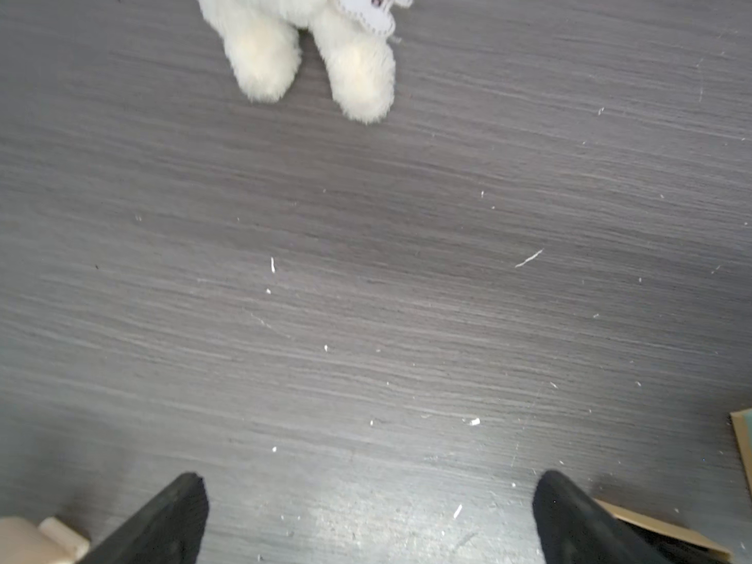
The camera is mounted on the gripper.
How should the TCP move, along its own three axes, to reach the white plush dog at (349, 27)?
Left by 0.009m / up by 0.130m / forward by 0.193m.

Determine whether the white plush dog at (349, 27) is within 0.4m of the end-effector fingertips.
Yes.

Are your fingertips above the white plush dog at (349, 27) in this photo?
No.

